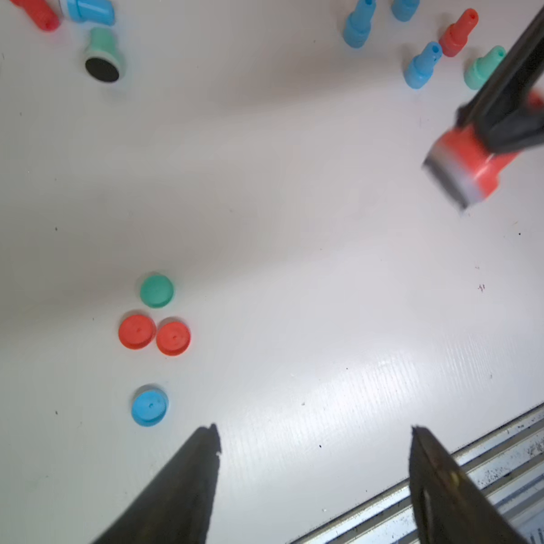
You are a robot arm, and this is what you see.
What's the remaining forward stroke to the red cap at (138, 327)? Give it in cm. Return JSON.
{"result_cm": 14.1}

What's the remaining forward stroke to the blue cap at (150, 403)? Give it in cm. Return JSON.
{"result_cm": 11.3}

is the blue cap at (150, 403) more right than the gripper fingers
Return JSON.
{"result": false}

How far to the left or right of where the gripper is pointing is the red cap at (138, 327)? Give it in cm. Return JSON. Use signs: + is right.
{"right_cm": -14.3}

